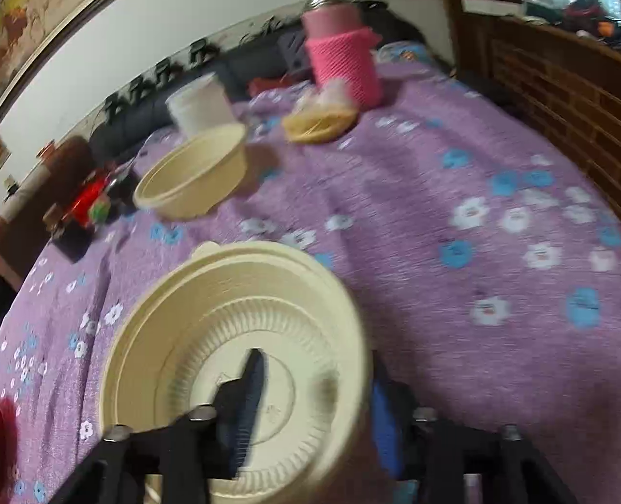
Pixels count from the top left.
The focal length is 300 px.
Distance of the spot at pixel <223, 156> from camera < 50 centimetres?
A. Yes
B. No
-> A.
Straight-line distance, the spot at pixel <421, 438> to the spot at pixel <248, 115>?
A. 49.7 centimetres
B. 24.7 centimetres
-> A.
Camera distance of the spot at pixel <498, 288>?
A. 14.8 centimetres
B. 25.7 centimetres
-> A.
